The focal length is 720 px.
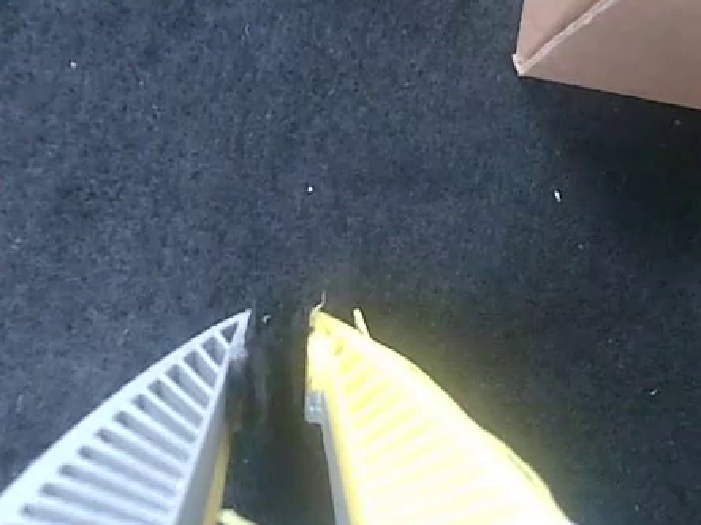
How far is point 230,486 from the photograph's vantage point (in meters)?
0.13

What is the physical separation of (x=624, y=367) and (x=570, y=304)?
1.5 centimetres

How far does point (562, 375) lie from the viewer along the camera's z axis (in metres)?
0.14

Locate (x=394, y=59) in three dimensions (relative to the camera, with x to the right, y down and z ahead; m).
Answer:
(0.009, -0.039, 0.138)

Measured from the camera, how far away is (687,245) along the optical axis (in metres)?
0.14

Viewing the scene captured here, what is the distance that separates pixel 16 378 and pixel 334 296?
60 millimetres

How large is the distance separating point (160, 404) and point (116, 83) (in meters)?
0.07

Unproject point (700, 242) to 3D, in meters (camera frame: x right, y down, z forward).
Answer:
(0.067, -0.004, 0.140)

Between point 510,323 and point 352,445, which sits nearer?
point 352,445

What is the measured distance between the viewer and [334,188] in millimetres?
136

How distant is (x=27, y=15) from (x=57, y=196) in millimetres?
35

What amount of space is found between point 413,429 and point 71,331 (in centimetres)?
7.0

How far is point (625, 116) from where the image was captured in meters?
0.14

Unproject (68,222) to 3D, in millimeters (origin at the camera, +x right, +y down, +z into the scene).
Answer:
(-53, -8, 134)

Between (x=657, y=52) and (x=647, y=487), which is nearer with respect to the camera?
(x=657, y=52)

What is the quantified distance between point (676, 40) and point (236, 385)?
3.31 inches

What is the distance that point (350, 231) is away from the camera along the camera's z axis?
136mm

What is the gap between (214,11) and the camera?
0.14 m

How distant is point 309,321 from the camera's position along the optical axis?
0.13 m

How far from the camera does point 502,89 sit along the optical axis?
0.456 feet

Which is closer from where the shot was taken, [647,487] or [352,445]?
[352,445]
